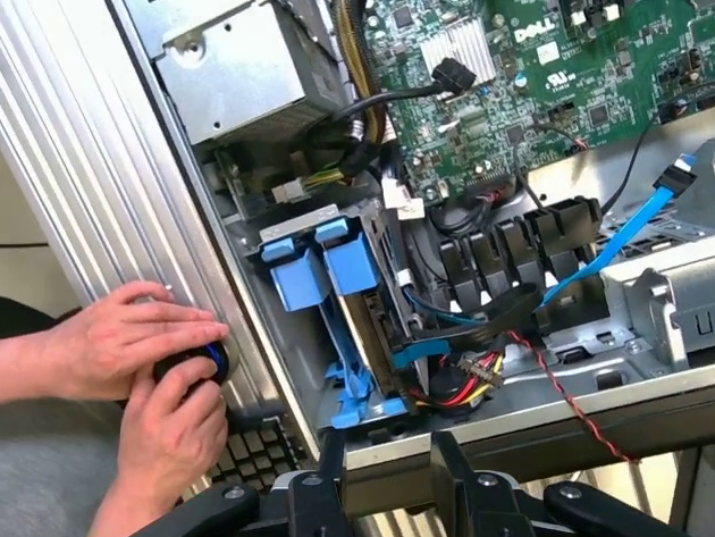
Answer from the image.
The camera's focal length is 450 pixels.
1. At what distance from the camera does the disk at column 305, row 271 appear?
It's 24 cm away.
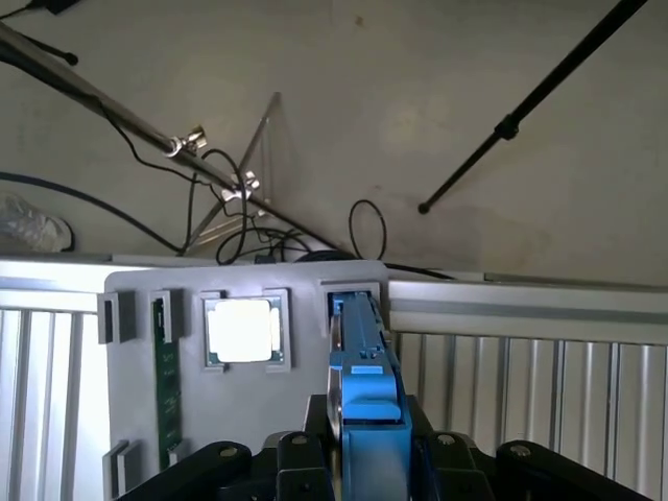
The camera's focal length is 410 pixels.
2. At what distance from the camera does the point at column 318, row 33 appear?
It's 115 cm away.
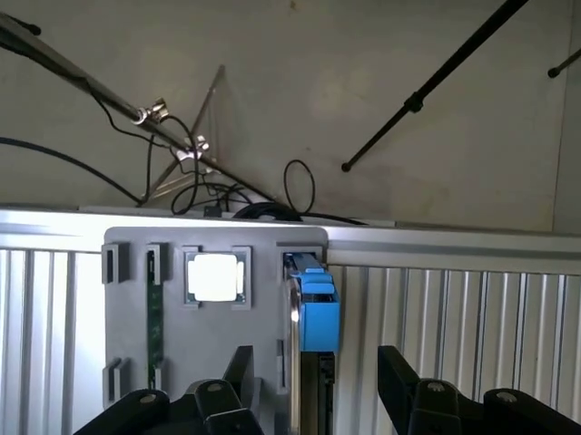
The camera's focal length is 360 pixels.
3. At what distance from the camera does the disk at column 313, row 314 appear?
It's 18 cm away.
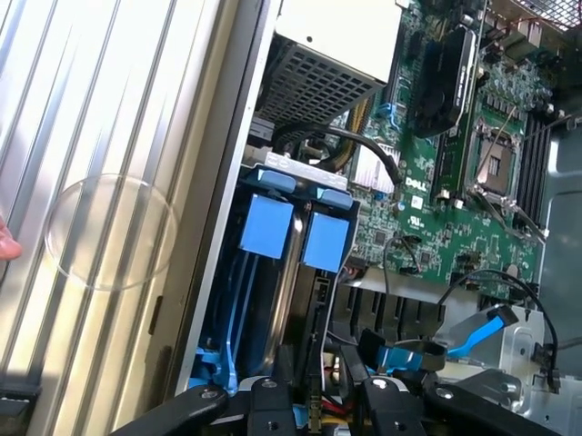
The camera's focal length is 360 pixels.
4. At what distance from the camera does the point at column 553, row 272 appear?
It's 41 cm away.
